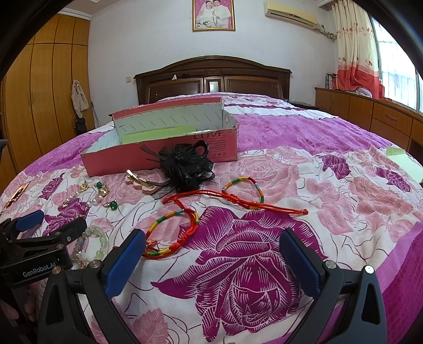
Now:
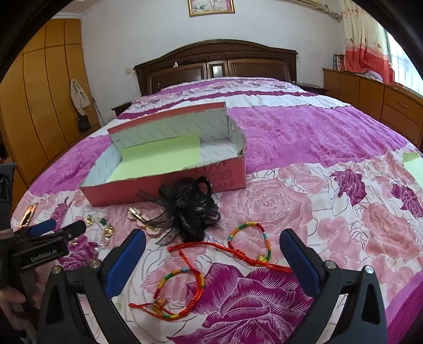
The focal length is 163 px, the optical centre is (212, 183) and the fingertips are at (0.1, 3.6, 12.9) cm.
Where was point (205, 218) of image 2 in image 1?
[200, 176]
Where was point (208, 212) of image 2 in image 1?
[203, 169]
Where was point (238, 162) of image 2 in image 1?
[231, 133]
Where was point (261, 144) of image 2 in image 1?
[251, 134]
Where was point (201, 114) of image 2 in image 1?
[199, 107]
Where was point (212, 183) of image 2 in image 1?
[208, 150]
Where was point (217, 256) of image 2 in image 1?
[212, 202]
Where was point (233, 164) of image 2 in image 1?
[226, 135]
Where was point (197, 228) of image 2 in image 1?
[193, 178]
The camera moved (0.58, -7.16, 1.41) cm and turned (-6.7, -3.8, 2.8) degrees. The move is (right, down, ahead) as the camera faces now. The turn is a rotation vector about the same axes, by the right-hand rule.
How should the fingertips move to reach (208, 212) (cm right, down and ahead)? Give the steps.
In image 1: (203, 169)
Lens distortion: small
Without the rotation = (203, 169) rotated by (6.7, 3.8, -2.8) degrees = (213, 150)
Parallax in y = 150 - 212 = -62 px
Pixels from centre = 150 - 183 = -33 px
Depth = (focal length * move down - pixels from centre * move ahead) / parallax = (163 * (-7.16) - (-33) * 1.41) / (-62) = (-1167.08 - (-46.53)) / (-62) = -1120.55 / (-62) = 18.1 cm
Right of the camera = (x - centre x) * depth / focal length = (208 - 212) * 18.1 / 163 = -0.4 cm
Down from the camera = (y - centre y) * depth / focal length = (212 - 183) * 18.1 / 163 = 3.2 cm
Offset = (right, down, depth) - fingertips = (-0.4, 3.2, 18.1) - (0.1, 3.6, 12.9) = (-0.5, -0.4, 5.2) cm
Would closing now pinch that exact spot? no
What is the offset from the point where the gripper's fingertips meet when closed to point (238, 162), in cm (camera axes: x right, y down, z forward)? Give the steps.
In image 1: (231, 133)
Lens distortion: small
Without the rotation = (231, 133) rotated by (6.7, 3.8, -2.8) degrees = (240, 109)
Parallax in y = 109 - 162 = -53 px
Pixels from centre = 109 - 183 = -74 px
Depth = (focal length * move down - pixels from centre * move ahead) / parallax = (163 * (-7.16) - (-74) * 1.41) / (-53) = (-1167.08 - (-104.34)) / (-53) = -1062.74 / (-53) = 20.1 cm
Right of the camera = (x - centre x) * depth / focal length = (238 - 212) * 20.1 / 163 = 3.2 cm
Down from the camera = (y - centre y) * depth / focal length = (162 - 183) * 20.1 / 163 = -2.6 cm
Offset = (right, down, depth) - fingertips = (3.2, -2.6, 20.1) - (0.1, 3.6, 12.9) = (3.1, -6.2, 7.2) cm
Would closing now pinch that exact spot? no
